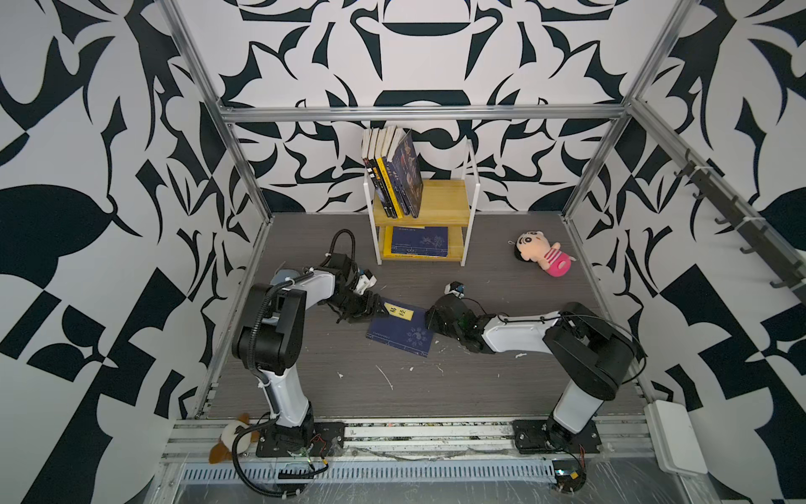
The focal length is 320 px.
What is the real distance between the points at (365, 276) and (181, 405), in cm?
56.0
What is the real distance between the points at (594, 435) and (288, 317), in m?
0.764
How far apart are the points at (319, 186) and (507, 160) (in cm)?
68.9
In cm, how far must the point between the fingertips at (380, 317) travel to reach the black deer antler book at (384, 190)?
36.6
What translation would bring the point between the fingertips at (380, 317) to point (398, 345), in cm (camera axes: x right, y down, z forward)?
5.3, 7.4, -2.8
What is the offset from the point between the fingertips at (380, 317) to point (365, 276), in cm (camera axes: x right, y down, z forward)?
-4.3, -12.2, -1.3
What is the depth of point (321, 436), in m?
0.753
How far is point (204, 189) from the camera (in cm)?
90.9
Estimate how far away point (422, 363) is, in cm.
87.5
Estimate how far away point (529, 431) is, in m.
0.759
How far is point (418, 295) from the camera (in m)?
1.010
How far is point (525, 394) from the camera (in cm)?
82.2
